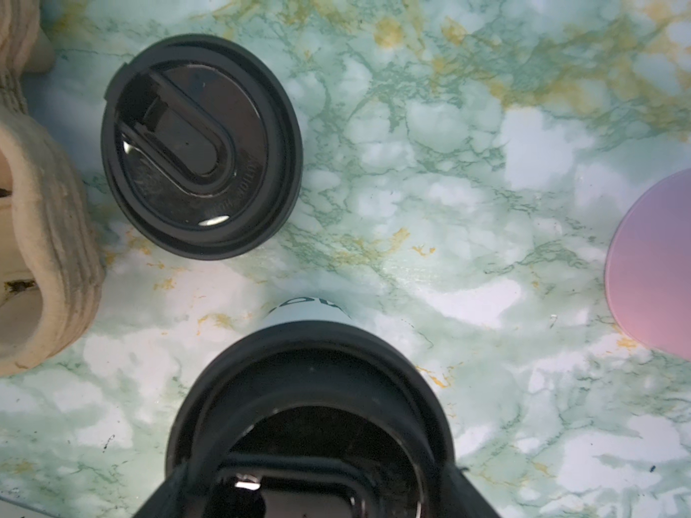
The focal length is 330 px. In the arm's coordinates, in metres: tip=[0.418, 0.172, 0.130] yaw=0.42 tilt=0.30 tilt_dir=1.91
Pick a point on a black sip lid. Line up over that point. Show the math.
Black sip lid: pixel (310, 414)
Where the gripper would land: (306, 480)
Error right in the picture: about 0.001 m
Error up in the picture: about 0.022 m
Picture right, in the arm's axes = (cos(yaw), sin(yaw)) = (cos(0.42), sin(0.42)) = (0.913, 0.408)
Picture up, in the arm's axes = (-sin(yaw), cos(yaw)) = (-0.408, 0.913)
Move = error right * picture right + error up * picture up = 0.001 * (0.913, 0.408) + 0.022 * (-0.408, 0.913) = (-0.008, 0.020) m
Target = tip + move = (0.418, 0.172) + (-0.008, 0.020) = (0.410, 0.192) m
Length of the move = sqrt((-0.008)^2 + 0.020^2) = 0.022 m
Already lined up (within 0.02 m)? 0.022 >= 0.02, so no
